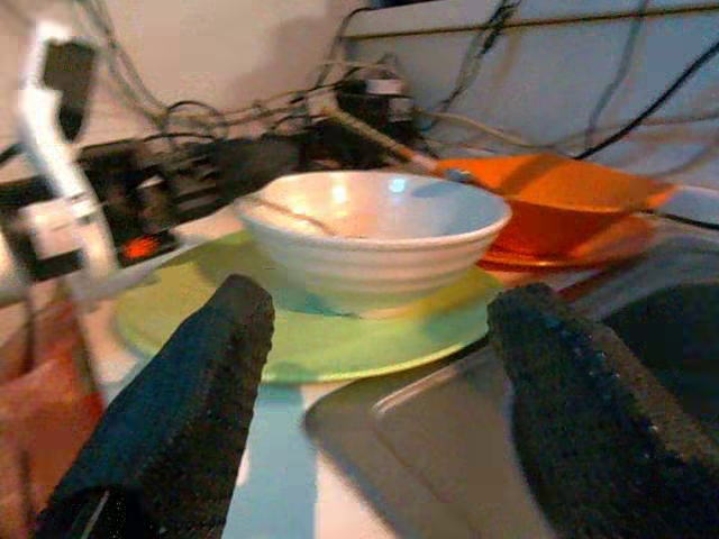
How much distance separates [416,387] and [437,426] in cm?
2.5

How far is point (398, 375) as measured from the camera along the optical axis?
0.738 feet

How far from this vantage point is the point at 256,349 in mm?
90

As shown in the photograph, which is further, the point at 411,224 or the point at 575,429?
the point at 411,224

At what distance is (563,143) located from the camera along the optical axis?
52.9 cm

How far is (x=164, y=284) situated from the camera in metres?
0.301

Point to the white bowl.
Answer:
(371,230)

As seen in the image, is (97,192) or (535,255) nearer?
(97,192)

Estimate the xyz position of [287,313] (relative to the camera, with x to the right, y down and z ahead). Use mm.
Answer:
(-42, 30, 271)

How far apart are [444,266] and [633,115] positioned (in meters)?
0.373

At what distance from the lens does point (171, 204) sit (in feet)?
0.758

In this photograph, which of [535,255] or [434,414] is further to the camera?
[535,255]

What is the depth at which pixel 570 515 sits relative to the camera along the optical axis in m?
0.073

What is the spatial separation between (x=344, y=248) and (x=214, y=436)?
5.50 inches

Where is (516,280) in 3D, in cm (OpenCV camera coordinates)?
(11.9, 1.2, 33.5)

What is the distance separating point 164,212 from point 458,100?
0.537 metres

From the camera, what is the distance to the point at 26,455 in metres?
0.394

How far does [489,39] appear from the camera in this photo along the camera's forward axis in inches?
20.49
